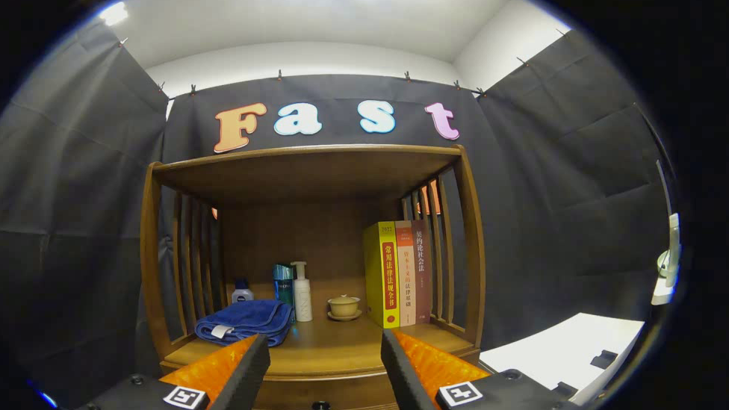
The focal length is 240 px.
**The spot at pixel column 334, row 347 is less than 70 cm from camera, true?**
yes

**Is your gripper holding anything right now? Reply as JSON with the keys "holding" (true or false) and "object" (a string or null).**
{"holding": false, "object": null}

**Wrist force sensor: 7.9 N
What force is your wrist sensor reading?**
7.9 N

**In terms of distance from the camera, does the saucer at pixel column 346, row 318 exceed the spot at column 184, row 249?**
yes

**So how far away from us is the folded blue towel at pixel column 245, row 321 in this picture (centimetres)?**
39.0 cm

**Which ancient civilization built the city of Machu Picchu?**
The Inca civilization built Machu Picchu.

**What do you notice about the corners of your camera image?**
Dark, with heavy vignetting

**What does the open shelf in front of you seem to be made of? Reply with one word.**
Wood

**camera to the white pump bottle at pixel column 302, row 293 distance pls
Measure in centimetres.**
58.8 cm

